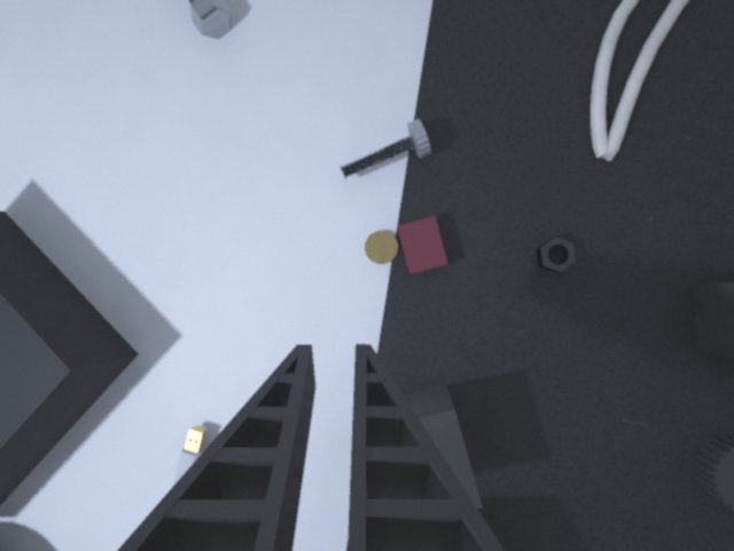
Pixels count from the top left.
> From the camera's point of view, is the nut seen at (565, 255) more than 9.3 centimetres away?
yes
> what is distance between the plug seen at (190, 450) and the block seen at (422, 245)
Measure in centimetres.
approximately 17.1 centimetres
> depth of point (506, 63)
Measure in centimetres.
approximately 21.4 centimetres
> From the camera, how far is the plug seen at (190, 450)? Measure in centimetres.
approximately 21.8 centimetres
